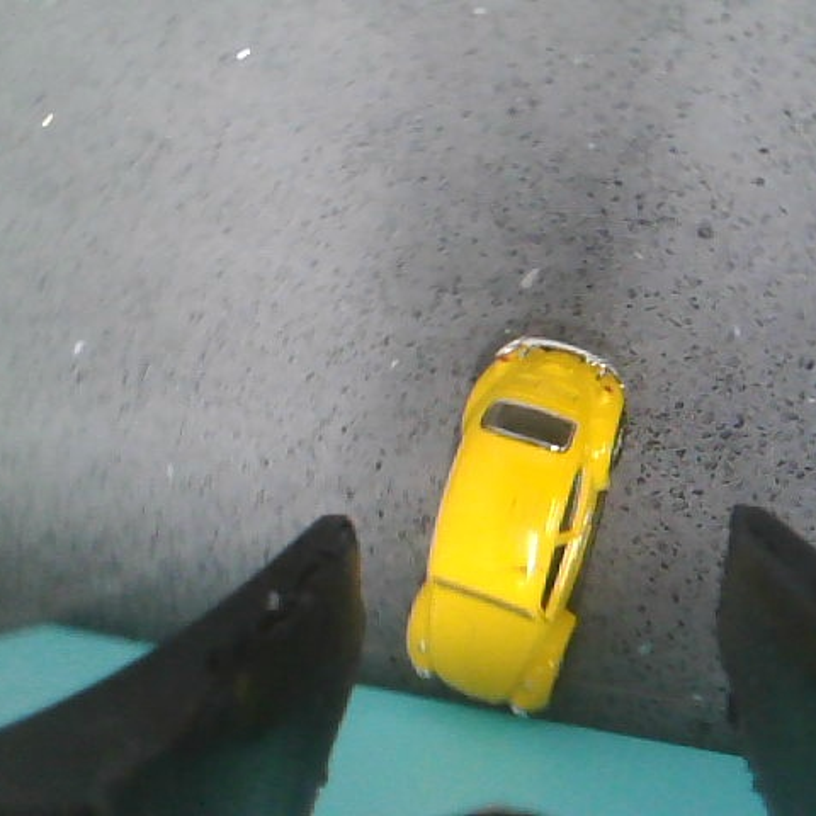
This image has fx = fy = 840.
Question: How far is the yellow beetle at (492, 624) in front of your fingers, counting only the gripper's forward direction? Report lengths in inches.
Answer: 3.6

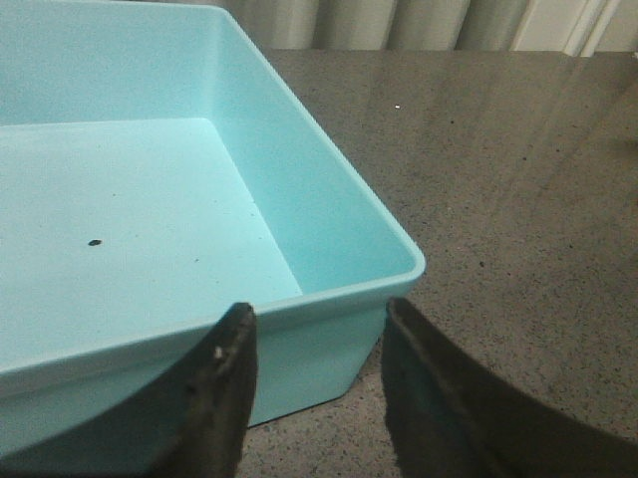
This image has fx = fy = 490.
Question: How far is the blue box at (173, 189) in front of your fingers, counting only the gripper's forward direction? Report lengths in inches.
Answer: 10.2

